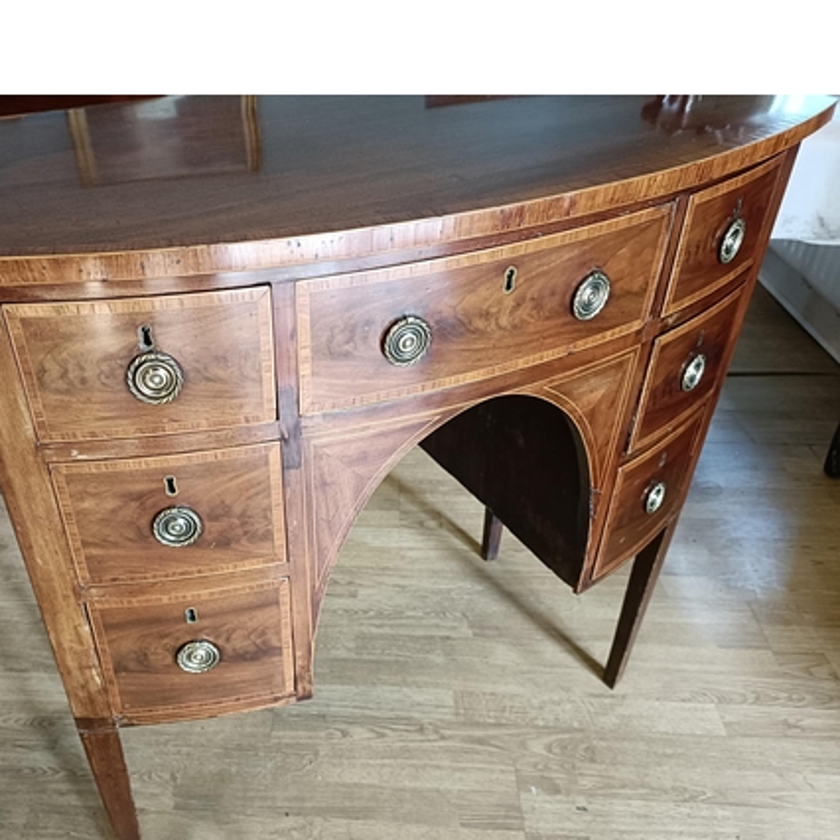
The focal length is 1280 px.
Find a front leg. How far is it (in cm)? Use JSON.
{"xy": [637, 602], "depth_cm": 206.9}
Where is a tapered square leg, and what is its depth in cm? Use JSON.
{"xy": [119, 801], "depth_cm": 173.1}
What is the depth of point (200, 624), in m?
1.561
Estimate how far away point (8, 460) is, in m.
1.370
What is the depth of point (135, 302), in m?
1.294
